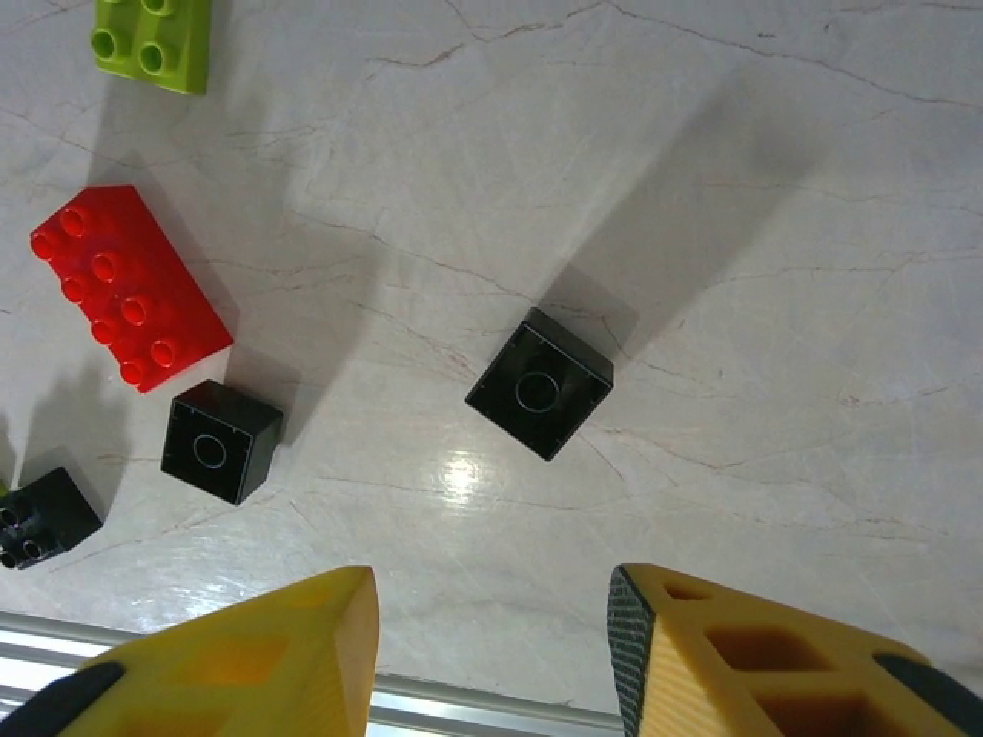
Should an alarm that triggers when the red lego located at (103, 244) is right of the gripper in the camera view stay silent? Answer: Yes.
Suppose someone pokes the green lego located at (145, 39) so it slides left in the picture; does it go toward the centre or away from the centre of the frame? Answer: Away from the centre.
